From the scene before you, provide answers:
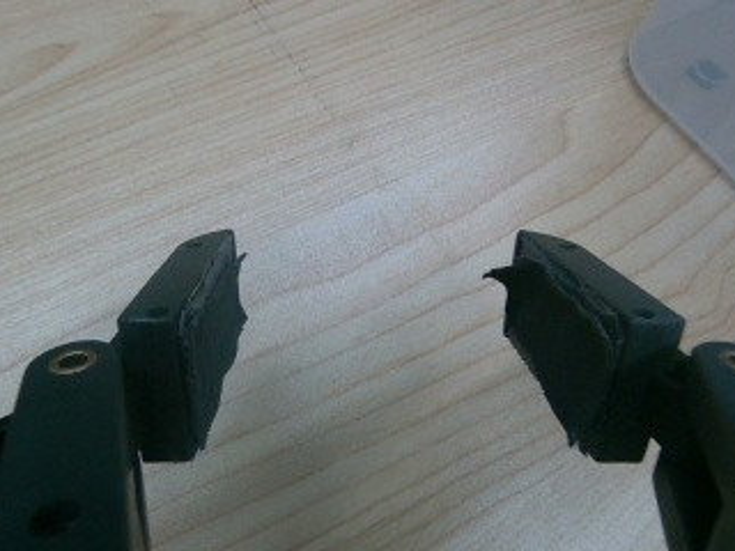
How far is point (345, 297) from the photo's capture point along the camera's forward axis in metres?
0.131

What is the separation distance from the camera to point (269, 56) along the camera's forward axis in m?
0.165

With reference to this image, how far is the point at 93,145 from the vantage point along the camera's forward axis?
142 millimetres

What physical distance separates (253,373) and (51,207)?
7.4 cm

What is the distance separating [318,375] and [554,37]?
14.9 cm

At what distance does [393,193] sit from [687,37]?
0.103m

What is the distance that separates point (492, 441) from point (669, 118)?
126mm

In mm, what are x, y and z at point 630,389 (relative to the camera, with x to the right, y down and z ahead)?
(40, 17, 77)

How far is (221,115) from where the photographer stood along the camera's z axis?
152 millimetres

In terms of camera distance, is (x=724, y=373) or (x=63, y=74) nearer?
(x=724, y=373)

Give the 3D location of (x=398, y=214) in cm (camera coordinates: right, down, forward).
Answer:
(0.9, -1.7, 14.4)

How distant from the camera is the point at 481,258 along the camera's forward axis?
0.141 meters

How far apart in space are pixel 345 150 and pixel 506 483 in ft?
0.330

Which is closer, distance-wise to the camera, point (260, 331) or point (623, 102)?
point (260, 331)

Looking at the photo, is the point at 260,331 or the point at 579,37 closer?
the point at 260,331

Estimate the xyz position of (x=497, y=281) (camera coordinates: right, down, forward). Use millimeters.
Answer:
(35, 2, 138)

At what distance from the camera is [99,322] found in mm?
120

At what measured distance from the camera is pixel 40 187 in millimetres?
134

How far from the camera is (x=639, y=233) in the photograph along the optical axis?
15.1 cm

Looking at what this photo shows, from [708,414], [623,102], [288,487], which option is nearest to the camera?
[708,414]

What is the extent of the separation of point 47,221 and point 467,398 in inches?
4.73

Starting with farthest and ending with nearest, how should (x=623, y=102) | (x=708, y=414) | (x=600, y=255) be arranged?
(x=623, y=102), (x=600, y=255), (x=708, y=414)

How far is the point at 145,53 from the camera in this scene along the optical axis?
159mm
